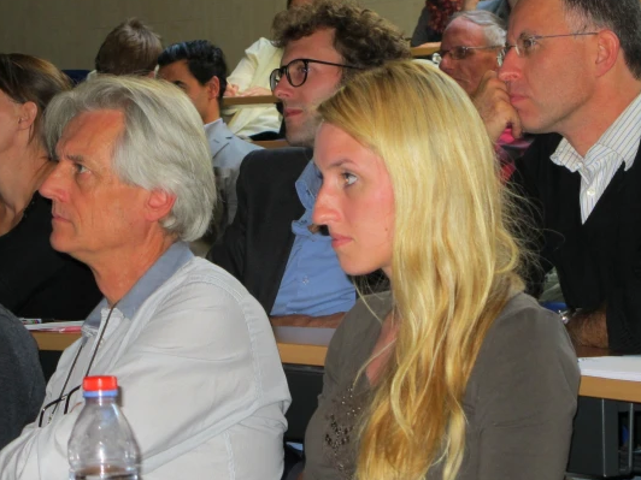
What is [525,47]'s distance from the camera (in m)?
2.72

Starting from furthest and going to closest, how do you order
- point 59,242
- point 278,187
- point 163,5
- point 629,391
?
point 163,5
point 278,187
point 59,242
point 629,391

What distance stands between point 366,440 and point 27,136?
2325 millimetres

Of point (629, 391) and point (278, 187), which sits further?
point (278, 187)

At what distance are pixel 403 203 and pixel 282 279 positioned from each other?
153 centimetres

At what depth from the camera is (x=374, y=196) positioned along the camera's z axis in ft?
5.24

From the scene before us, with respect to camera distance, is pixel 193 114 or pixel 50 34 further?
pixel 50 34

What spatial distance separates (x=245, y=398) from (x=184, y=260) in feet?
1.13

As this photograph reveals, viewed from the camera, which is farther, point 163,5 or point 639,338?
point 163,5

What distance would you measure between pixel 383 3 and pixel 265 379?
6.00 m

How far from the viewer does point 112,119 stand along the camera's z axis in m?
2.16

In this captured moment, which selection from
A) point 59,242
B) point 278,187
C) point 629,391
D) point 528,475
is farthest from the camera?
point 278,187

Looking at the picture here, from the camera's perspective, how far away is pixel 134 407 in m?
1.72

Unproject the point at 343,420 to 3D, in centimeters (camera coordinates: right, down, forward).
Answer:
(4, 28, 163)

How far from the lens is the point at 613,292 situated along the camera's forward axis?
2.44m

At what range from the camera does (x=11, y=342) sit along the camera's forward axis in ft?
7.10

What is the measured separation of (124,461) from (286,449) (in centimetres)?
57

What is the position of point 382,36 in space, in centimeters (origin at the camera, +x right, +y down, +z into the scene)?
(19, -62, 321)

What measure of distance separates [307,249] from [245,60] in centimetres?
418

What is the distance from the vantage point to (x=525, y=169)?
2.83 meters

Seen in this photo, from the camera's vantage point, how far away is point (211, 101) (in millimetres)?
5137

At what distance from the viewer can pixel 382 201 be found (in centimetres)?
160

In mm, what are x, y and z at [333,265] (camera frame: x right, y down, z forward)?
(36, 72, 3034)
